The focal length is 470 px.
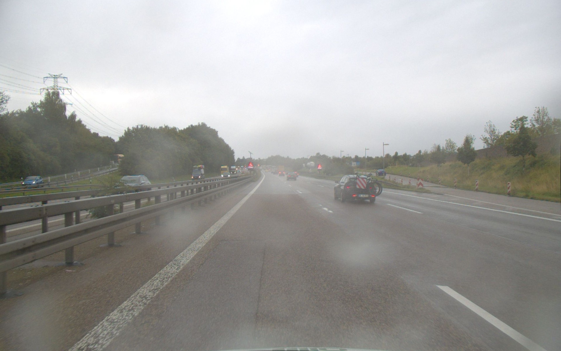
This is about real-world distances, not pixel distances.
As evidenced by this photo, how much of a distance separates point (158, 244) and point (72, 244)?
10.2 feet

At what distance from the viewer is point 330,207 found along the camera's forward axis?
2186 centimetres

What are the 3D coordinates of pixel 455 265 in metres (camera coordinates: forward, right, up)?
(8.05, 2.91, -1.51)

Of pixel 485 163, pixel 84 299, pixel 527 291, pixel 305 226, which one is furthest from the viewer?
pixel 485 163

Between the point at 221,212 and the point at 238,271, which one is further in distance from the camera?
the point at 221,212

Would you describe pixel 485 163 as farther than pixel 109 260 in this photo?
Yes

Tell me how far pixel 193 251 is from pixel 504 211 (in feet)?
49.5

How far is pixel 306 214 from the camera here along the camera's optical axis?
18.0m

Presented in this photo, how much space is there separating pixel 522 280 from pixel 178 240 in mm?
7027

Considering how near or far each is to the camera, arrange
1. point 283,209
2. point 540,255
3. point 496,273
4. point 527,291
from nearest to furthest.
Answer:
point 527,291, point 496,273, point 540,255, point 283,209

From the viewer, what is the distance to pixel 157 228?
13.2 metres

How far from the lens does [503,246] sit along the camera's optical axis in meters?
10.1

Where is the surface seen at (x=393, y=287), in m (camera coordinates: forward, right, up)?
(6.50, 1.49, -1.50)

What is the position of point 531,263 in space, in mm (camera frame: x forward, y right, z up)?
(8351, 4354, -1529)

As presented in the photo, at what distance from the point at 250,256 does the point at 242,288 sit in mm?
2310

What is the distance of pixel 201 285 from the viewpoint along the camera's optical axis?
647 cm

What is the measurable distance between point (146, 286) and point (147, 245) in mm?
3868

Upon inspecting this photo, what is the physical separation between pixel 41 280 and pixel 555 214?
18.2m

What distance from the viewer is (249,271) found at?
7.47 metres

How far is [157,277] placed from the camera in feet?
22.9

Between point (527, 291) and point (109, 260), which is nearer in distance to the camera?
point (527, 291)

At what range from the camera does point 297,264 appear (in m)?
8.02

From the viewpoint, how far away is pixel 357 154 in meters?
23.3
